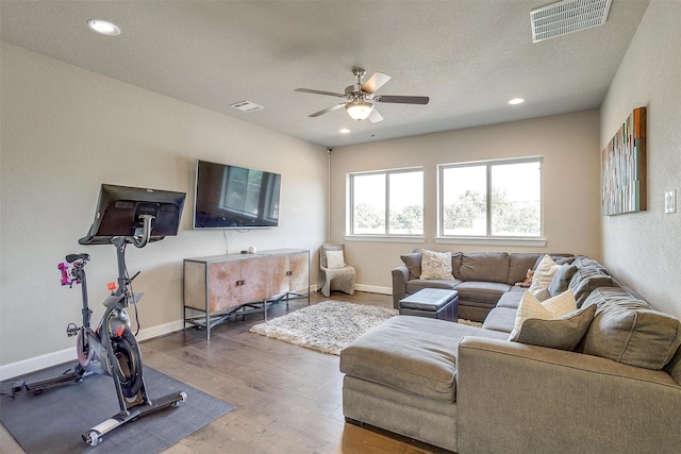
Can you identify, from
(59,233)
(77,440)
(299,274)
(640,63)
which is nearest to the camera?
(77,440)

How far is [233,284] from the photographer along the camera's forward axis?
3.96 m

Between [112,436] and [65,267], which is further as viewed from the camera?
[65,267]

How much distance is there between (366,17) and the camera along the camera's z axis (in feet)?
7.65

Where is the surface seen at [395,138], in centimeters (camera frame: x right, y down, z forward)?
(95, -153, 579)

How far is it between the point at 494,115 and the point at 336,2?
10.3 ft

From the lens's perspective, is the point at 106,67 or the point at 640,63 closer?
the point at 640,63

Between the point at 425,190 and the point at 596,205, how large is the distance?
228cm

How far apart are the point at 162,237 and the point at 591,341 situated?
2.72m

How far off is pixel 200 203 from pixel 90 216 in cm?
112

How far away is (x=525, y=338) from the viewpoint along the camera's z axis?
66.0 inches

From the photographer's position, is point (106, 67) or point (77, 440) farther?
point (106, 67)

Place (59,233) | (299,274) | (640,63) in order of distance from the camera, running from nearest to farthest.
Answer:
(640,63)
(59,233)
(299,274)

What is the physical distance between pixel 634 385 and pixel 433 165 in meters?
4.41

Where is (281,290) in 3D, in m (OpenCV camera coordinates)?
(-0.83, 0.89, 4.66)

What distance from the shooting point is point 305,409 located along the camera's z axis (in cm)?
227

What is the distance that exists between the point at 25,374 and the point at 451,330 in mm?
3489

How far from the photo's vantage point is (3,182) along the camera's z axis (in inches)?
107

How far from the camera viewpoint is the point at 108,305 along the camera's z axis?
2.21m

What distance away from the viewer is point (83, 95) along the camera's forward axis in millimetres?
3152

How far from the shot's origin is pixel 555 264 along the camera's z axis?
3.73 metres

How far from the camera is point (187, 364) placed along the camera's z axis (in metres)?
3.01

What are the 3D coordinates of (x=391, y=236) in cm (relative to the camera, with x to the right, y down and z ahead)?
(89, 17, 587)
